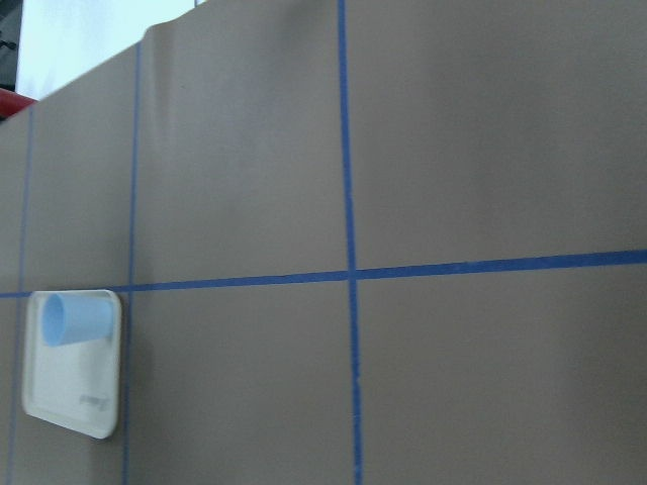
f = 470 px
Between the spot at pixel [333, 120] and the spot at pixel [102, 403], which is at greater depth?
=> spot at pixel [102, 403]
Which is closer: the spot at pixel [409, 333], the spot at pixel [322, 138]?
=> spot at pixel [409, 333]
Can you tell how far the spot at pixel [97, 306] is from the camera? (Unit: millimeters) Number only.
=> 697
